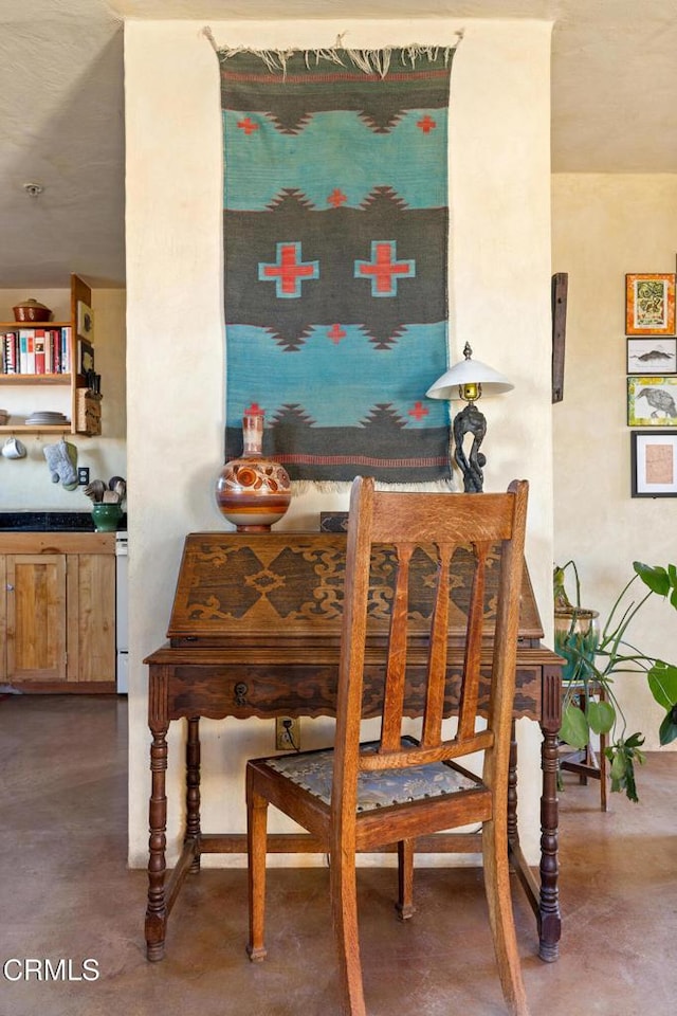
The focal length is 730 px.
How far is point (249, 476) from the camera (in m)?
2.043
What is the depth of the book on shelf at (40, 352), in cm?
459.0
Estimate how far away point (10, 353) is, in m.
4.629
